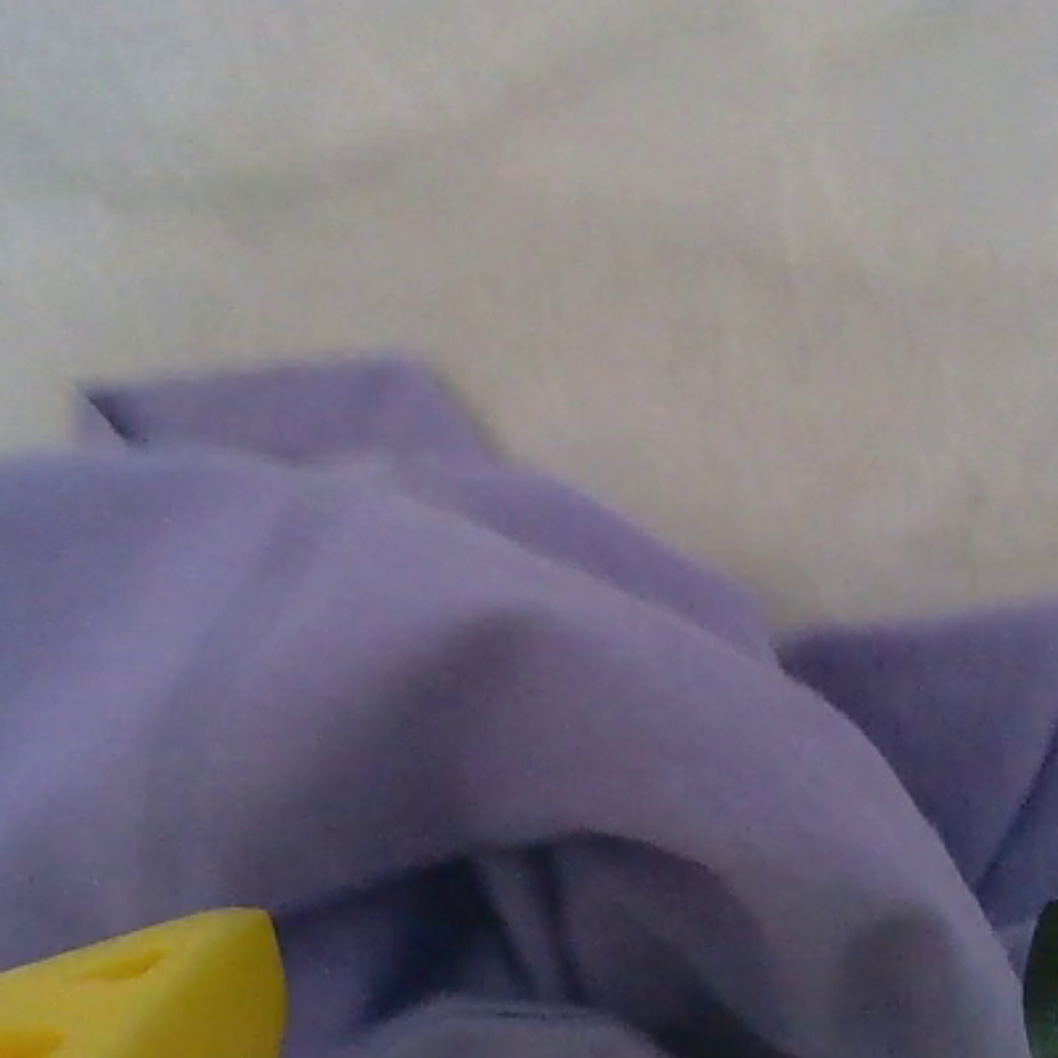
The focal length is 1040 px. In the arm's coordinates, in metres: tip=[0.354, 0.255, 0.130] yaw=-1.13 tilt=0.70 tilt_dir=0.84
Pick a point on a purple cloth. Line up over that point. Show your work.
Purple cloth: at (636, 935)
Where the gripper would land: (735, 914)
Error right in the picture ≈ -0.016 m
Error up in the picture ≈ -0.004 m
Picture right, in the arm's axes = (cos(yaw), sin(yaw)) = (cos(-1.13), sin(-1.13)) = (0.427, -0.904)
Picture up, in the arm's axes = (-sin(yaw), cos(yaw)) = (0.904, 0.427)
Move = error right × picture right + error up × picture up = -0.016 × (0.427, -0.904) + (-0.004) × (0.904, 0.427) = (-0.010, 0.013) m
Goal = tip + move = (0.354, 0.255) + (-0.010, 0.013) = (0.344, 0.268) m
Length of the move = √((-0.010)² + 0.013²) = 0.016 m
Lined up to begin with (within 0.02 m)? 0.016 < 0.02, so yes
